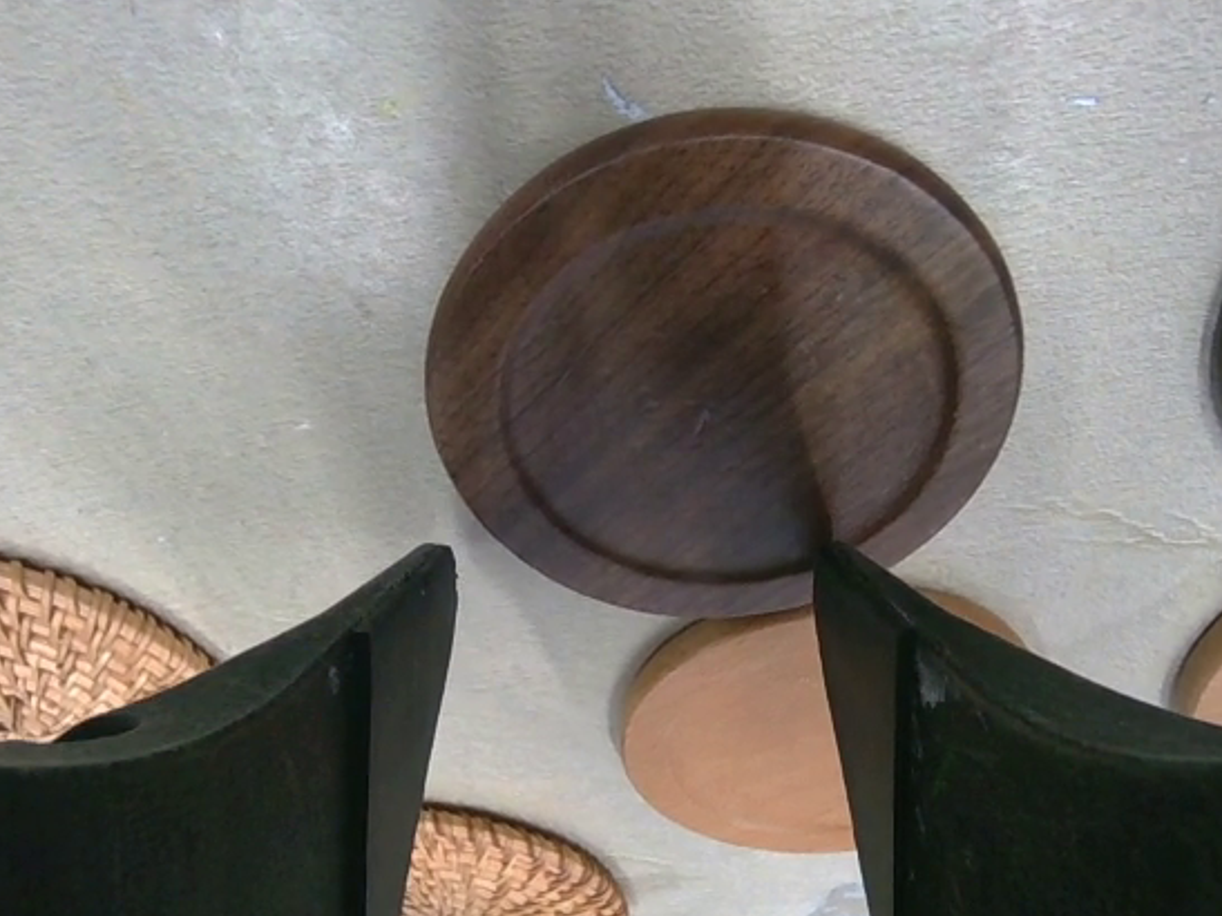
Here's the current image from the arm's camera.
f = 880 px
the dark wooden coaster at (727, 347)_width ... 87 millimeters
distance the dark wooden coaster at (727, 347) to the rattan coaster at (23, 653) ... 151 millimeters
camera range to the dark wooden coaster at (727, 347) ... 126 millimeters
